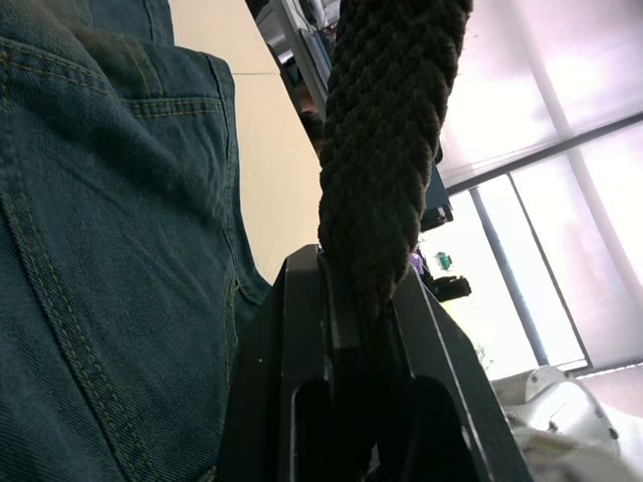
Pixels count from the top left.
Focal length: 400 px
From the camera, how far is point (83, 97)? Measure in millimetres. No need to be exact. 189
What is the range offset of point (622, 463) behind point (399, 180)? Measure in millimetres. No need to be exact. 110
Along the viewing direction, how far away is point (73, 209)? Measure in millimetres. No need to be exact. 179
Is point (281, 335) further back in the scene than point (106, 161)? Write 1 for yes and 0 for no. 0
